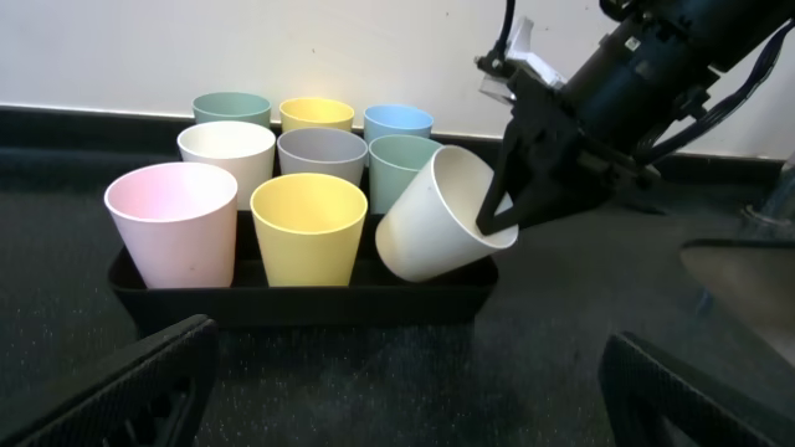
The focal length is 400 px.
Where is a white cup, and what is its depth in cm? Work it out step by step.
Location: (431, 241)
Edges: (418, 174), (459, 266)
Apparent size = √((459 - 418)² + (266 - 174)²) = 101 px
Real size ≈ 6.5 cm
Distance from the camera = focal length · real size / apparent size = 400 · 6.5 / 101 = 25.7 cm
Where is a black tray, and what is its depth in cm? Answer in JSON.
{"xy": [381, 299], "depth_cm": 27.4}
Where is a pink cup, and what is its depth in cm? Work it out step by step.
Location: (169, 200)
Edges: (170, 163), (170, 287)
Apparent size = 287 - 163 = 124 px
Real size ≈ 8.3 cm
Distance from the camera = focal length · real size / apparent size = 400 · 8.3 / 124 = 26.8 cm
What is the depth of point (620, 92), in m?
0.20
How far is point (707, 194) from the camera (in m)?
0.59
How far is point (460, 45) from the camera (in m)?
0.46
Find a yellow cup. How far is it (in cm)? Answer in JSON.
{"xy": [307, 205], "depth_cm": 29.8}
